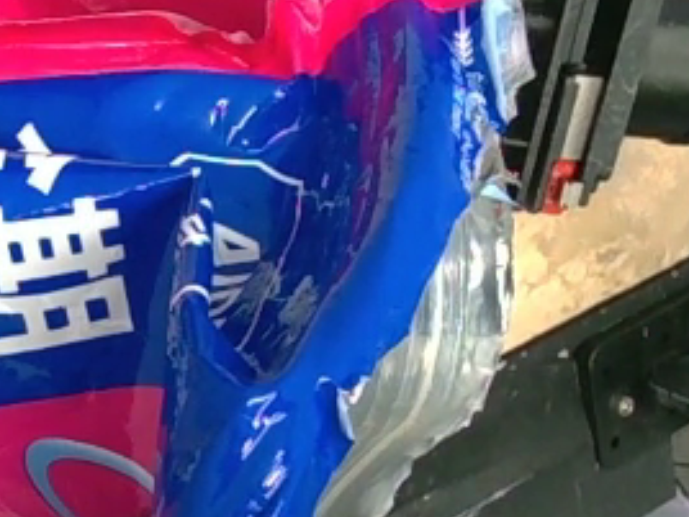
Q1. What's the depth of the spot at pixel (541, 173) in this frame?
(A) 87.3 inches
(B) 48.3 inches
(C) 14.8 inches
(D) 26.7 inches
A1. C

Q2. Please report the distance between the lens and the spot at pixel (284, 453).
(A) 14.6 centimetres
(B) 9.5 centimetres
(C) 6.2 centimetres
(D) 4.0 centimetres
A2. B

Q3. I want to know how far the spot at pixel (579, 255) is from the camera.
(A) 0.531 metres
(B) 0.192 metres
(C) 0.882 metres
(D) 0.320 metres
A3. A

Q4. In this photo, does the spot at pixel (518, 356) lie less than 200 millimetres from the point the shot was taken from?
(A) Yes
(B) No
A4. B

